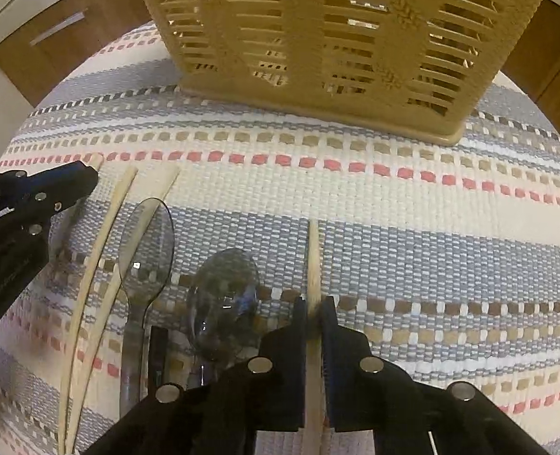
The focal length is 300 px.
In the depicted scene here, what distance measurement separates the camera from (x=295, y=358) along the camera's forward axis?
84mm

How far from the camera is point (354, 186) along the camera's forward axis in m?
0.14

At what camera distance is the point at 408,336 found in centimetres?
11.2

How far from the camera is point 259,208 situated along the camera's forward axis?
0.14 metres

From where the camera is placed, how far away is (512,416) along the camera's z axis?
90 mm

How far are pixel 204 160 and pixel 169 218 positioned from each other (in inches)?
1.41

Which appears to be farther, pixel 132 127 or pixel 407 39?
pixel 132 127

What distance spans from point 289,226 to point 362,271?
3.9cm

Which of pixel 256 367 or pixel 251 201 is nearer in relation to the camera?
pixel 256 367

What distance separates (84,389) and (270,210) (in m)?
0.14

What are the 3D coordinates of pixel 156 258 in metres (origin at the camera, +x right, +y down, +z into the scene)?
(-0.061, 0.015, 0.137)

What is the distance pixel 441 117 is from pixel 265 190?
0.09 metres

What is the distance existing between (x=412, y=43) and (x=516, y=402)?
0.17m

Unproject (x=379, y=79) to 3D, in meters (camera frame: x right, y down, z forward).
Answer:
(0.042, -0.066, 0.113)

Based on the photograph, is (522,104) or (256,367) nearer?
(256,367)

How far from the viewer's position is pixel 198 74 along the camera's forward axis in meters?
0.15

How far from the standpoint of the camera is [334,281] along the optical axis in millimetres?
124

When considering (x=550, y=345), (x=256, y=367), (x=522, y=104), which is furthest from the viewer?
(x=522, y=104)

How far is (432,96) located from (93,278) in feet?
0.63

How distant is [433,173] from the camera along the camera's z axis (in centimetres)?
13.5

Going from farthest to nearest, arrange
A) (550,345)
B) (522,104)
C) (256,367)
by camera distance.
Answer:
(522,104) → (550,345) → (256,367)

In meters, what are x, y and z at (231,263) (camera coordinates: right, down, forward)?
(-0.022, 0.016, 0.131)

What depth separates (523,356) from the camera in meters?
0.10
